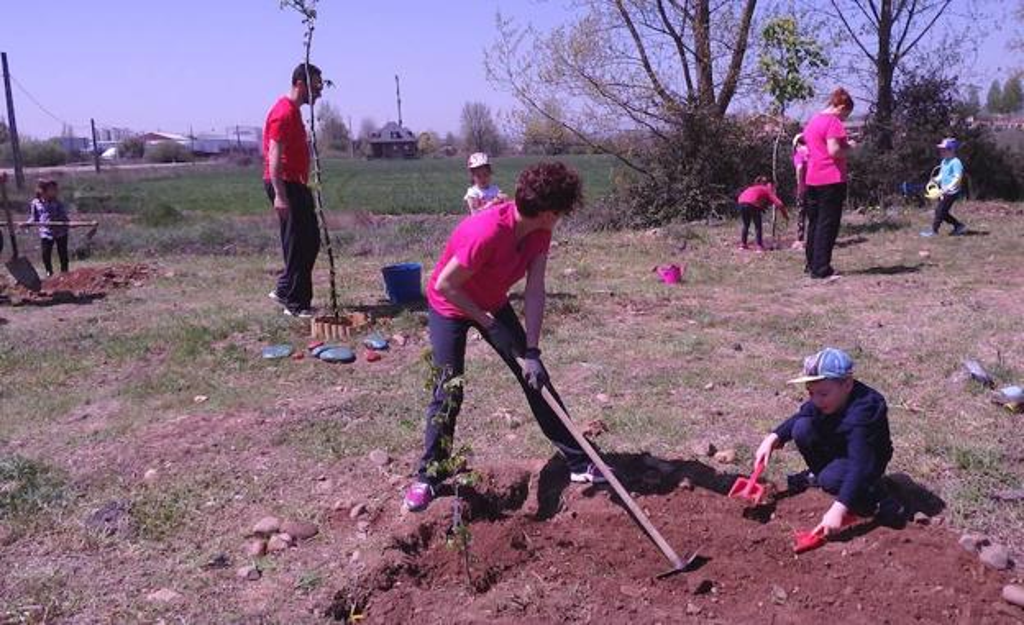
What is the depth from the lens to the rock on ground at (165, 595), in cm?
313.7
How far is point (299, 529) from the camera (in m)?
3.580
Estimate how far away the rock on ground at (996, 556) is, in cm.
302.7
